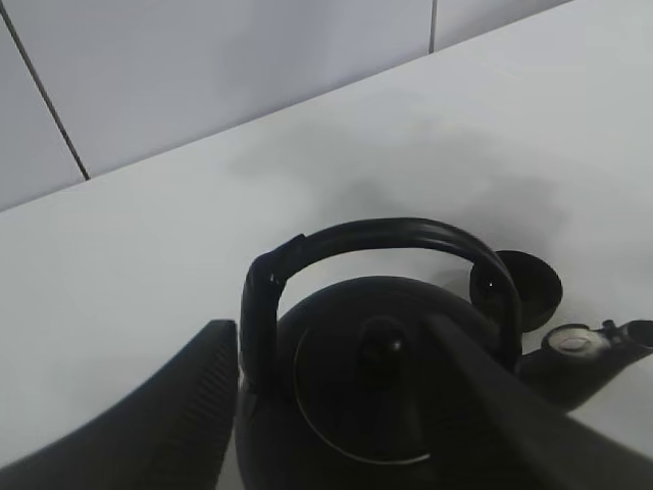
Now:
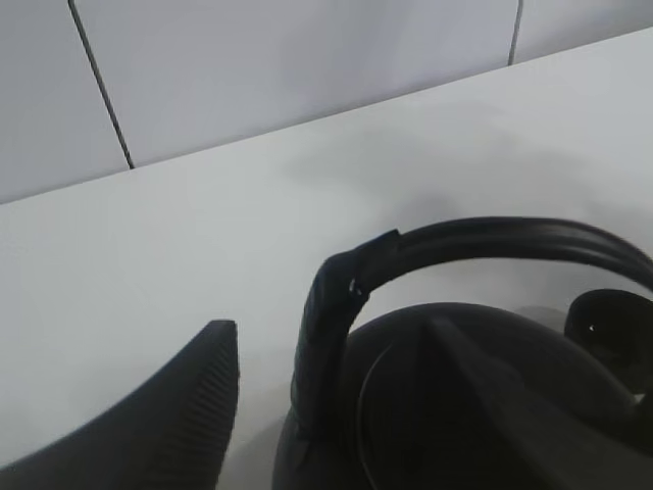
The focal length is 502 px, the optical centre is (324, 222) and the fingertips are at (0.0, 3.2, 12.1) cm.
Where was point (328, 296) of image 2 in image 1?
[256, 286]
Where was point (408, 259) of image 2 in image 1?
[310, 255]
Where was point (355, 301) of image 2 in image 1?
[276, 288]
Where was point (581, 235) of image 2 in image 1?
[436, 230]
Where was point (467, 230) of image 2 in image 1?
[351, 230]
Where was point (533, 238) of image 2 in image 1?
[400, 233]
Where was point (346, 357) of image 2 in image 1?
[279, 329]
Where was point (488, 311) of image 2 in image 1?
[396, 284]
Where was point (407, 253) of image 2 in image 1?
[309, 251]
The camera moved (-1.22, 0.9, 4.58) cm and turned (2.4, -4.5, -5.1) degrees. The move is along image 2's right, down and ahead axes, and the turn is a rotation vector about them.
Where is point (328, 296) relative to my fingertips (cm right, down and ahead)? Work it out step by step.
In image 1: (256, 286)
Lens distortion: small
Corrected for the turn = (256, 286) rotated by (-2.4, 4.5, 5.1) degrees = (289, 302)
Disparity in x = 289 - 328 = -39 px
Pixels from centre = 289 - 324 = -35 px
Depth = (focal length × move right - pixels from centre × move ahead) / disparity = (502 × (-1.22) - (-35) × 4.58) / (-39) = (-612.44 - (-160.3)) / (-39) = -452.14 / (-39) = 11.6 cm
Right of the camera = (x - centre x) × depth / focal length = (328 - 324) × 11.6 / 502 = 0.1 cm
Down from the camera = (y - centre y) × depth / focal length = (296 - 222) × 11.6 / 502 = 1.7 cm
From the fingertips = (right, down, depth) - fingertips = (0.1, 1.7, 11.6) - (0.0, 3.2, 12.1) = (0.1, -1.5, -0.5) cm
Between the fingers? maybe
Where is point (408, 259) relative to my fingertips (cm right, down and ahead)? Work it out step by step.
In image 1: (310, 255)
Lens distortion: small
Corrected for the turn = (310, 255) rotated by (-2.4, 4.5, 5.1) degrees = (346, 277)
Disparity in x = 346 - 408 = -62 px
Pixels from centre = 346 - 324 = 22 px
Depth = (focal length × move right - pixels from centre × move ahead) / disparity = (502 × (-1.22) - 22 × 4.58) / (-62) = (-612.44 - 100.76) / (-62) = -713.2 / (-62) = 11.5 cm
Right of the camera = (x - centre x) × depth / focal length = (408 - 324) × 11.5 / 502 = 1.9 cm
Down from the camera = (y - centre y) × depth / focal length = (259 - 222) × 11.5 / 502 = 0.8 cm
From the fingertips = (right, down, depth) - fingertips = (1.9, 0.8, 11.5) - (0.0, 3.2, 12.1) = (1.9, -2.4, -0.6) cm
Between the fingers? no
